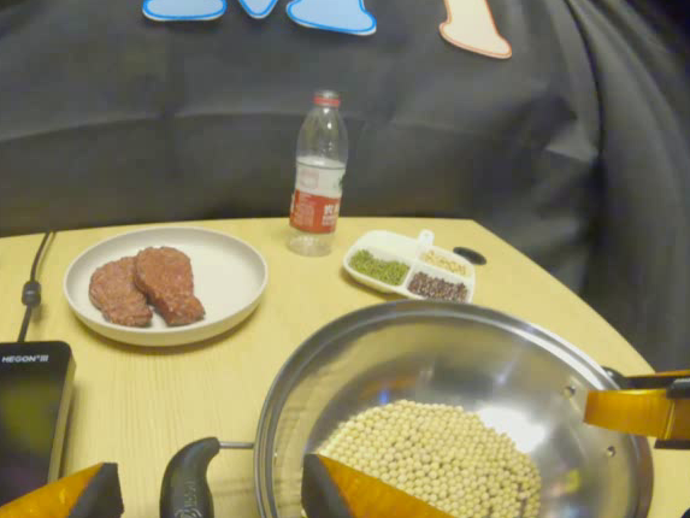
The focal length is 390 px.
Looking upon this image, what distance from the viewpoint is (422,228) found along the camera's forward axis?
70.8cm

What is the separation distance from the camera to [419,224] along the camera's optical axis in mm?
720

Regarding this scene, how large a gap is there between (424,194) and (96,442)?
2.260 ft

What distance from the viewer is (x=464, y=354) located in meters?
0.30

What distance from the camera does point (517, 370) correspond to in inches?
11.52

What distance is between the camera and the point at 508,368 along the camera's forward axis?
11.59 inches

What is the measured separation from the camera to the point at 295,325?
379 millimetres

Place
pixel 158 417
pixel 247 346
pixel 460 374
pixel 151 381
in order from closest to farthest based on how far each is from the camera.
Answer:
1. pixel 158 417
2. pixel 151 381
3. pixel 460 374
4. pixel 247 346

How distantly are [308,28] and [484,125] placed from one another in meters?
0.40

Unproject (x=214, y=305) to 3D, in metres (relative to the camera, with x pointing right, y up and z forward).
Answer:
(-0.130, -0.053, 0.367)

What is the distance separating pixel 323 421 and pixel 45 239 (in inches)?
18.40

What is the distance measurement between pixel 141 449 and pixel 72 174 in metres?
0.45

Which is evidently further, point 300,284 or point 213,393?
point 300,284

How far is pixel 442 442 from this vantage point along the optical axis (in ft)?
0.81

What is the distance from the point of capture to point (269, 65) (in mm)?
493

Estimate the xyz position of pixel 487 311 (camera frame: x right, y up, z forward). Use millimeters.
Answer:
(121, -43, 302)

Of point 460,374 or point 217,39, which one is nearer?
point 460,374

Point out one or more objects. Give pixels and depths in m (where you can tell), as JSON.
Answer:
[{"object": "steel pot", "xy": [456, 390], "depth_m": 0.294}, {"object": "water bottle", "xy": [318, 175]}, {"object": "wooden table", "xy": [180, 390], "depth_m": 0.264}]
